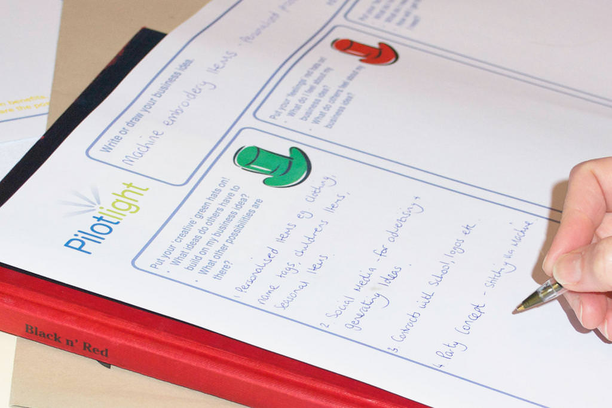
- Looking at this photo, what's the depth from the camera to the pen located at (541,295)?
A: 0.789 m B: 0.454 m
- B
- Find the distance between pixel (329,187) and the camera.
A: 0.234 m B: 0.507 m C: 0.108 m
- B
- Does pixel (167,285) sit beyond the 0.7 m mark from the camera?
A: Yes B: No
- B
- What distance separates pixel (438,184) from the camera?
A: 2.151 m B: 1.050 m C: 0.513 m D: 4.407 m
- C
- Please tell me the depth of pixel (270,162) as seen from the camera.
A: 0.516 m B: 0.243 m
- A
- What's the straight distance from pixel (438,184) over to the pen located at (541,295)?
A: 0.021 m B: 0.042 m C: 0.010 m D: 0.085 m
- D
